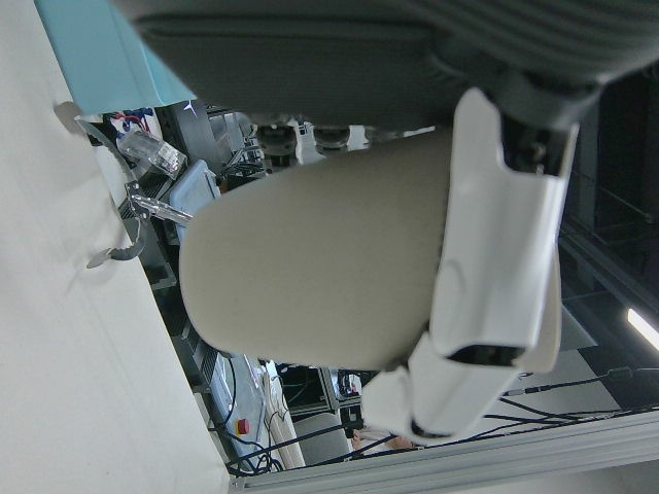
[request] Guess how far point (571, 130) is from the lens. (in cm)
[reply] Roughly 7.3 cm
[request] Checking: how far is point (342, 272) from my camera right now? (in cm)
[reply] Roughly 10.5 cm
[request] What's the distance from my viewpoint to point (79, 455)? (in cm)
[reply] Roughly 39.5 cm
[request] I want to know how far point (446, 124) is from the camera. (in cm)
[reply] Roughly 9.7 cm
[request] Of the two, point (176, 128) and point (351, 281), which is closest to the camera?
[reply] Point (351, 281)
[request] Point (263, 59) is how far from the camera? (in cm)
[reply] Roughly 7.9 cm
